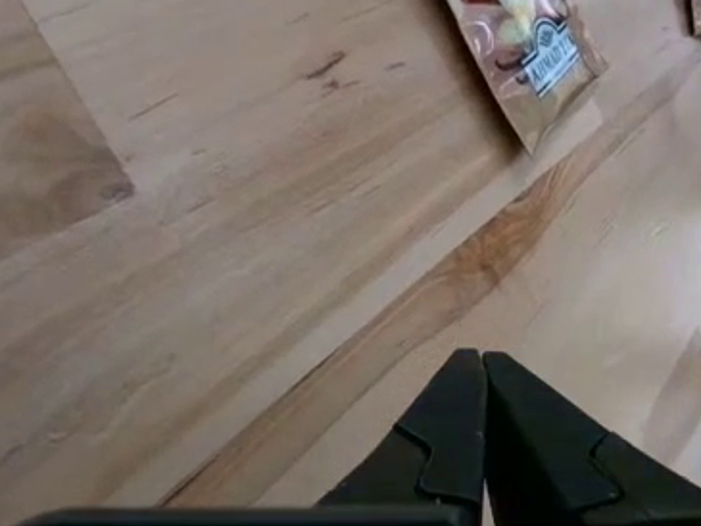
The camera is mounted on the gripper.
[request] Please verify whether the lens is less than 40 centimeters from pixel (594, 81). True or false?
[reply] True
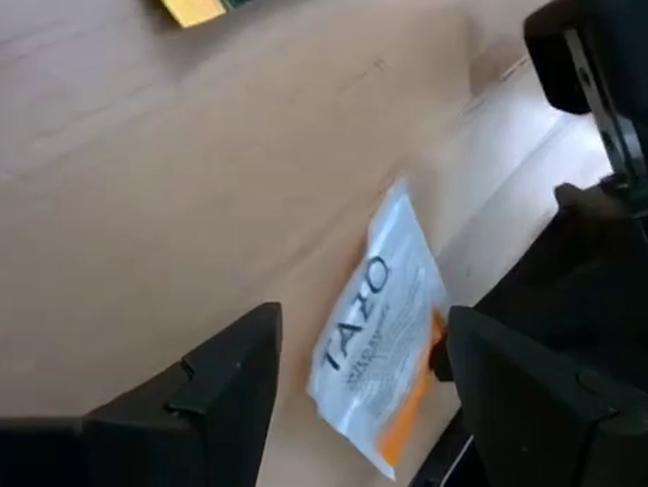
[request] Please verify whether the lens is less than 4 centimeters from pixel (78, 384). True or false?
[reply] False
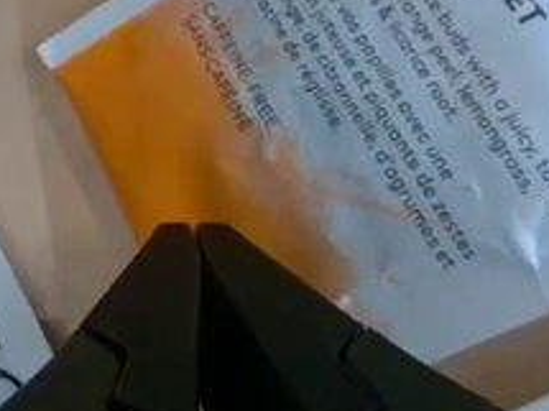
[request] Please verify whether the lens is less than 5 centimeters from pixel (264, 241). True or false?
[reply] False
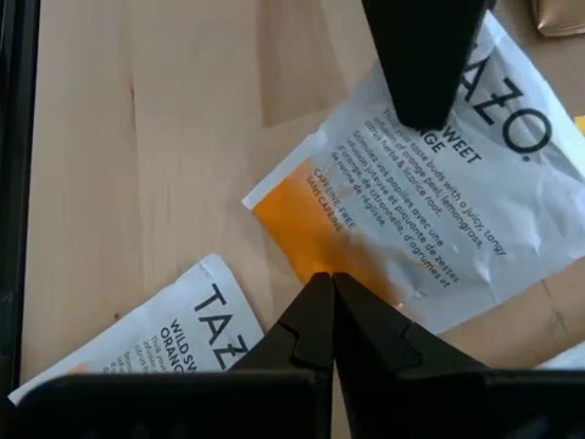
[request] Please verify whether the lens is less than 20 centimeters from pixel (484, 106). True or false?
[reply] True
